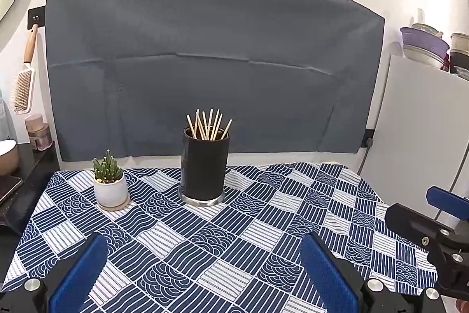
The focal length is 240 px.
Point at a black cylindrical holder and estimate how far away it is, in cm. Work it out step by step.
Pixel: (204, 158)
Edges: (181, 165), (225, 170)
Size in the image = √((225 − 181)² + (170 − 165)²) = 44 px
Actual size ≈ 10.0 cm
Distance from the camera = focal length × actual size / size in the image = 240 × 10.0 / 44 = 54.5 cm
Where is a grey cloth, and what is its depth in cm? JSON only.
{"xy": [150, 39], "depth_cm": 56.5}
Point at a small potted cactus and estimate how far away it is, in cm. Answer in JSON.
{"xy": [109, 186], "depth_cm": 48.1}
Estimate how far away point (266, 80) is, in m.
0.68
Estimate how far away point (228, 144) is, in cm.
52.5
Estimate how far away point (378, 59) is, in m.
0.71
